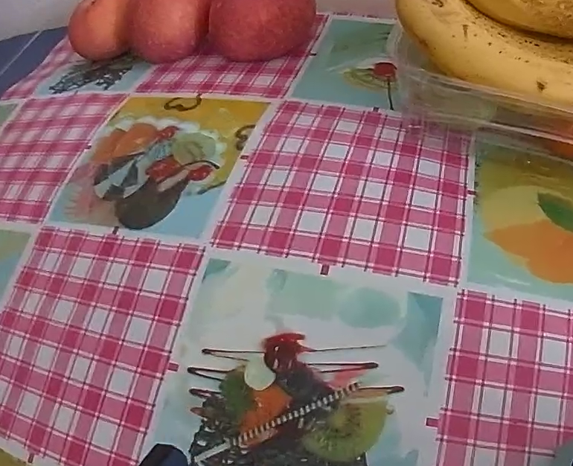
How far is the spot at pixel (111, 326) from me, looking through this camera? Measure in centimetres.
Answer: 21.0
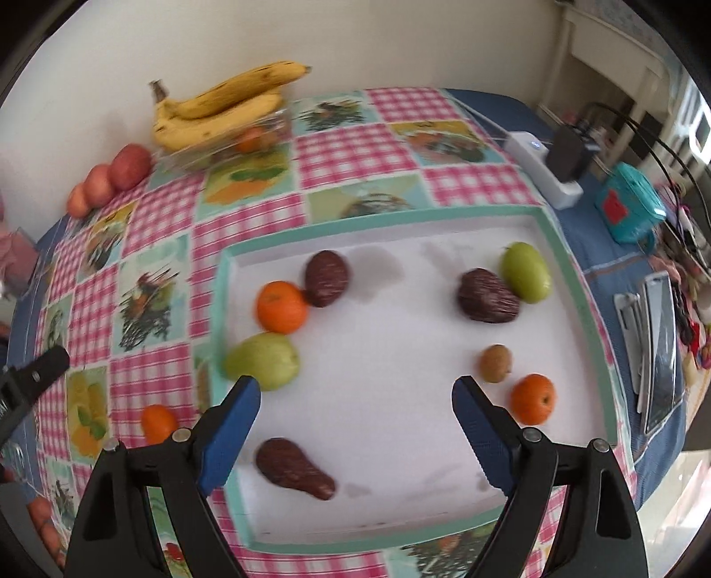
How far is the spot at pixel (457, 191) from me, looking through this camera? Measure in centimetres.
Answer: 23.4
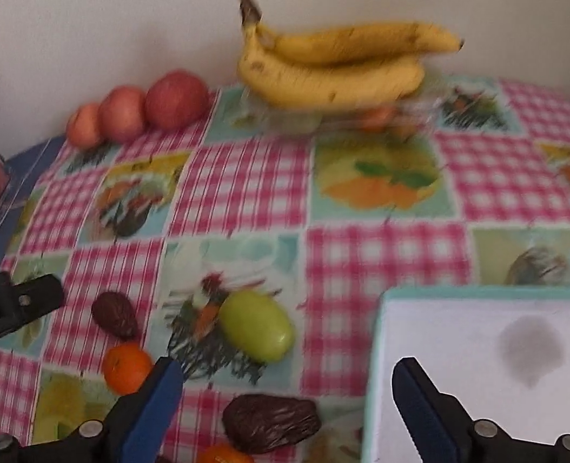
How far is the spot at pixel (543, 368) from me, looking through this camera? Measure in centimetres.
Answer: 15.4
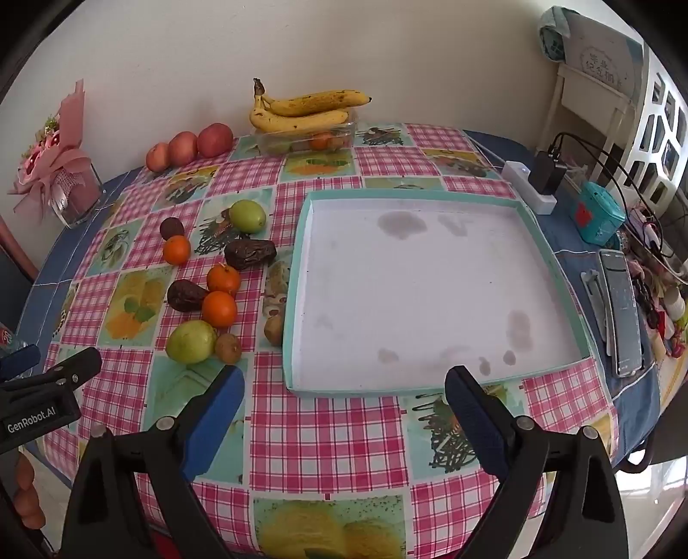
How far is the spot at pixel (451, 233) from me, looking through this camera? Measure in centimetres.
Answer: 28.6
